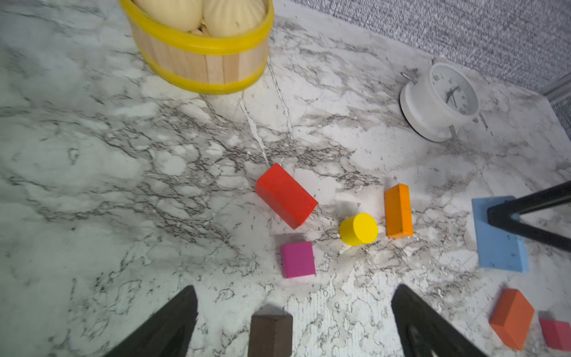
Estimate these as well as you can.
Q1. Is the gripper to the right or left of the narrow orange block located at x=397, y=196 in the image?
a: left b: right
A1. a: left

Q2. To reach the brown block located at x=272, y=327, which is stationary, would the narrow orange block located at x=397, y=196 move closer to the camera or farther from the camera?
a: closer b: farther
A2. a: closer

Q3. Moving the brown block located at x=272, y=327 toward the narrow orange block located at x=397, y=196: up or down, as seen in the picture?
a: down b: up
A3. b: up

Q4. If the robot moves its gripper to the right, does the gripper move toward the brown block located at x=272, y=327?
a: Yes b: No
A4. b: No

